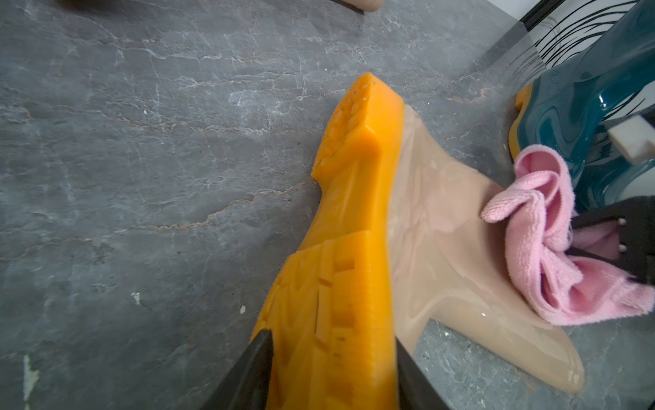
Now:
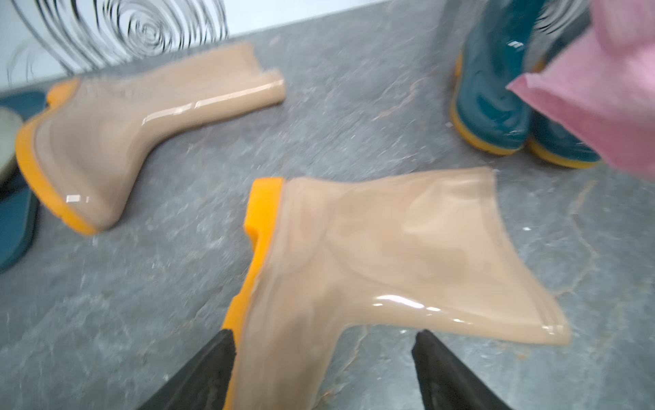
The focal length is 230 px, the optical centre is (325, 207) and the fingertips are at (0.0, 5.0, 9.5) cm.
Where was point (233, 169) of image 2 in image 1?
[293, 51]
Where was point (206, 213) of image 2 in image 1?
[247, 85]
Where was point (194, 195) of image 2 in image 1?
[232, 48]
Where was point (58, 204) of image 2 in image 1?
out of view
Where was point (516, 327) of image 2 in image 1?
[552, 363]
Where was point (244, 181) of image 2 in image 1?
[306, 76]
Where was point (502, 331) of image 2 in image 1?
[532, 362]
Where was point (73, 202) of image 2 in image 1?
out of view
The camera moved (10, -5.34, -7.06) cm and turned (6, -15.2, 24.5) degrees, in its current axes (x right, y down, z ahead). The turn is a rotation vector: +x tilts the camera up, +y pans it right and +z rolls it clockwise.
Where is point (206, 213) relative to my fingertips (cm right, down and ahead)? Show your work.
Match in image 1: (247, 85)
Lens distortion: small
With the camera's turn undone = (247, 85) rotated by (-6, 15.2, -24.5) degrees = (278, 147)
Disparity in x = 278 - 206 = 72 px
Pixels from centre = 278 - 325 = -47 px
Depth = (focal length * move right - pixels from centre * move ahead) / disparity = (230 * 10 - (-47) * (-7.06)) / 72 = (2300 - 331.82) / 72 = 1968.18 / 72 = 27.3 cm
Right of the camera = (x - centre x) * depth / focal length = (206 - 325) * 27.3 / 230 = -14.1 cm
Down from the camera = (y - centre y) * depth / focal length = (213 - 207) * 27.3 / 230 = 0.7 cm
Offset = (right, down, depth) - fingertips = (-14.1, 0.7, 27.3) - (0.0, 5.0, 9.5) = (-14.1, -4.3, 17.8) cm
Between the fingers? no
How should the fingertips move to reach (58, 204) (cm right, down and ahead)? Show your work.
Match in image 1: out of view, so can't triangulate
Depth ~ 19.9 cm
Right of the camera = (x - centre x) * depth / focal length = (58 - 325) * 19.9 / 230 = -23.1 cm
Down from the camera = (y - centre y) * depth / focal length = (204 - 207) * 19.9 / 230 = -0.3 cm
Offset = (right, down, depth) - fingertips = (-23.1, -0.3, 19.9) - (0.0, 5.0, 9.5) = (-23.1, -5.3, 10.4) cm
Between the fingers? no
